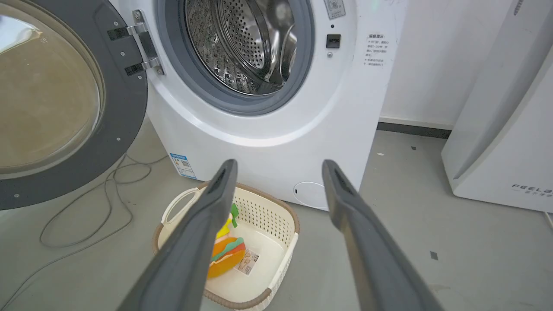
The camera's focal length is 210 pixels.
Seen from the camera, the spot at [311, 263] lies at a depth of 53.9 cm.
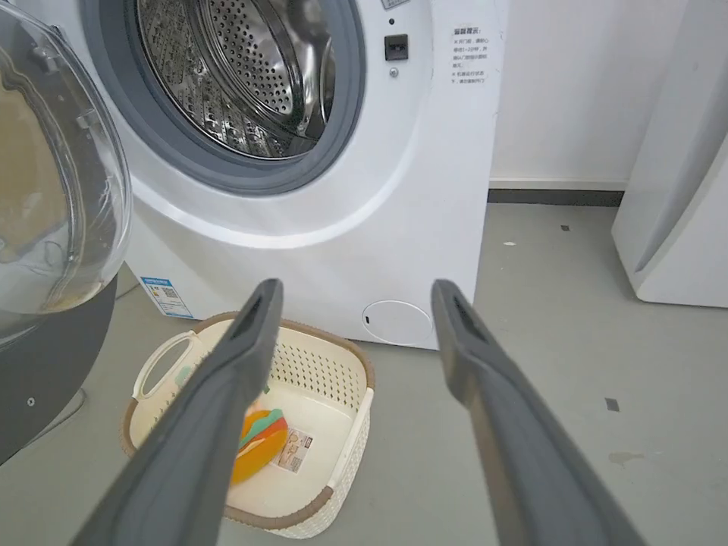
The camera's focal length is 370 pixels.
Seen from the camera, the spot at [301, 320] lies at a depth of 65.2 cm.
